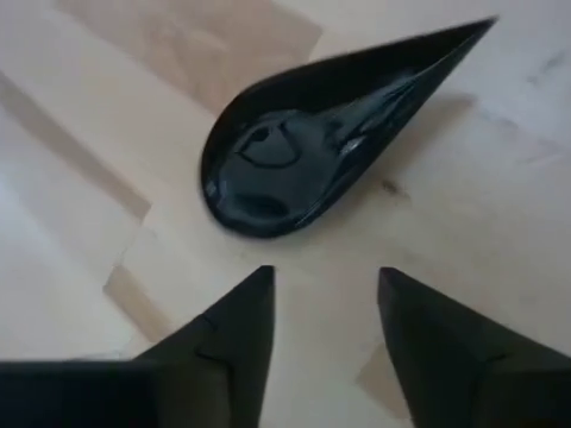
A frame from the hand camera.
To get the tool pointing straight at the glossy black teardrop plate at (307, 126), which way do I go and by how much (mm)? A rough figure will do.
6 millimetres to the left, then 41 millimetres up.
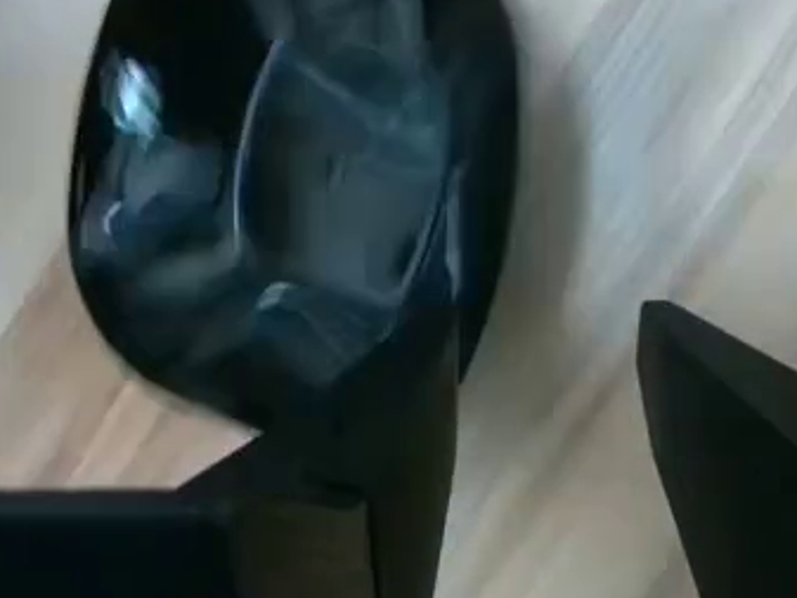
To get the tool pointing straight at the wavy-edged black dish at (292, 197), which way do I go and by how much (mm)? A rough figure will do.
44 millimetres to the left, then 11 millimetres up.
